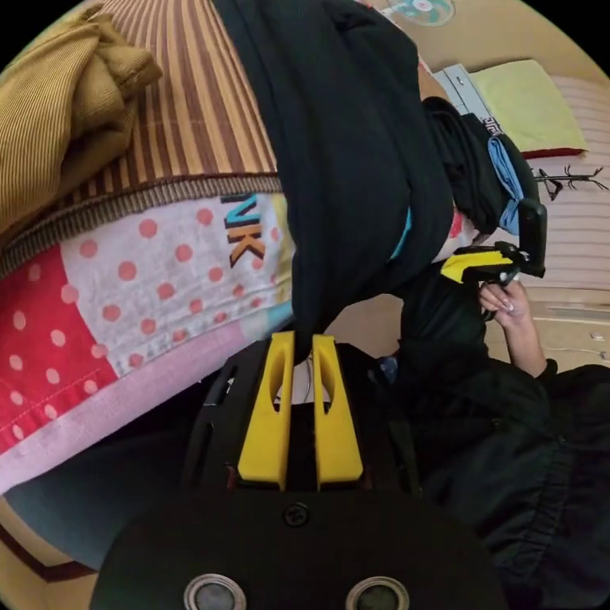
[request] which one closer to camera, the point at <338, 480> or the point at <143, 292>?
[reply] point at <338, 480>
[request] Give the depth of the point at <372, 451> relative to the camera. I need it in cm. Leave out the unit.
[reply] 6.0
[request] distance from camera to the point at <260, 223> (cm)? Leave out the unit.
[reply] 15.2
